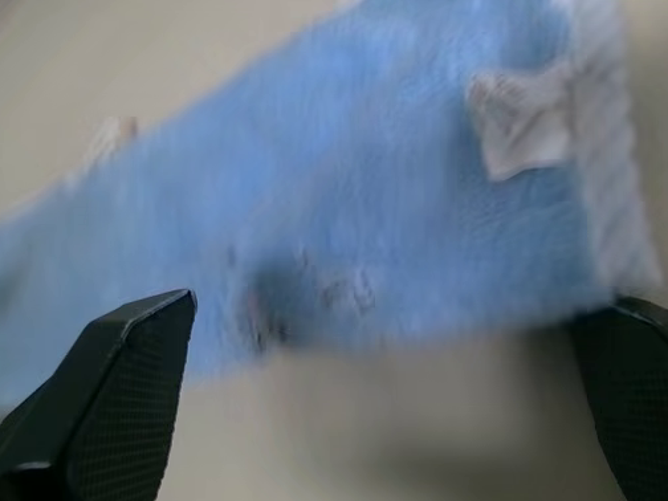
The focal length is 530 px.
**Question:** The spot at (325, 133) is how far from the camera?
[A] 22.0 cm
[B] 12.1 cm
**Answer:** B

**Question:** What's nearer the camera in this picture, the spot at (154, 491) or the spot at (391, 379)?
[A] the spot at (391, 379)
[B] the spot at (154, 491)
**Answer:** B

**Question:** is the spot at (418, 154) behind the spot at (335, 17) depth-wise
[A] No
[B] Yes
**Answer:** A

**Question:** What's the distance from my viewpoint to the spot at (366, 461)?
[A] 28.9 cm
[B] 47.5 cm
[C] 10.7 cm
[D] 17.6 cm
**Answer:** C

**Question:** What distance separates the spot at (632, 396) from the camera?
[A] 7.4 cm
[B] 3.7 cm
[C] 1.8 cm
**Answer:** A

